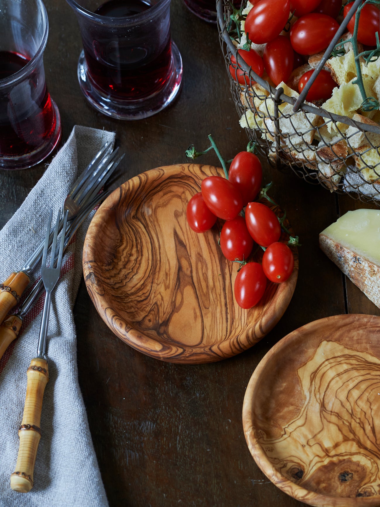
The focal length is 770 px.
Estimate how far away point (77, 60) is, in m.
0.669
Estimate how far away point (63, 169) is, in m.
0.604
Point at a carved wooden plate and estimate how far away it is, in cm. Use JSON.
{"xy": [171, 273], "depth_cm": 57.4}
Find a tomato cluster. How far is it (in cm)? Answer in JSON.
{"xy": [242, 227], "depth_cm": 56.0}
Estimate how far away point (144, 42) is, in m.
0.586
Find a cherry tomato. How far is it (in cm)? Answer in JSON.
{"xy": [246, 175], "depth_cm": 56.1}
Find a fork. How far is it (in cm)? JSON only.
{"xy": [37, 369], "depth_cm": 52.7}
